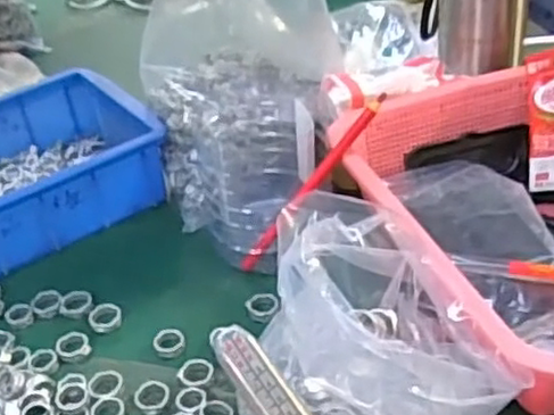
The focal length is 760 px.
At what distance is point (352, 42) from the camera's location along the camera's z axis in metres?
0.733

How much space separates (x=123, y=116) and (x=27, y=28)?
35.7 cm

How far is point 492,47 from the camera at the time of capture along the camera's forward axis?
66.7 cm

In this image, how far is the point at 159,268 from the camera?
1.983 feet

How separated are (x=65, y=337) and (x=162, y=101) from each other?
0.216 m

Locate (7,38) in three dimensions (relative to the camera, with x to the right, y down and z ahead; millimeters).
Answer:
(-333, -206, 948)

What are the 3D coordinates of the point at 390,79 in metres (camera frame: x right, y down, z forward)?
(0.092, -0.103, 0.637)

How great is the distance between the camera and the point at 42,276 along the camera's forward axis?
598 millimetres

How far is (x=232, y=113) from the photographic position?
63.5 centimetres

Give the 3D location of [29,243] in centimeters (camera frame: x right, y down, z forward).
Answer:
(-20.3, 3.1, 61.3)

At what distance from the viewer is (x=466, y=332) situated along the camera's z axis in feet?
1.355

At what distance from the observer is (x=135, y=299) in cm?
57.5

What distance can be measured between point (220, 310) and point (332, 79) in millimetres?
215

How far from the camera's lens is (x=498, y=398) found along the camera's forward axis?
39.0 cm

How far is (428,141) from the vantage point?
24.62 inches

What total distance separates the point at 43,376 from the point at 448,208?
30.7 centimetres
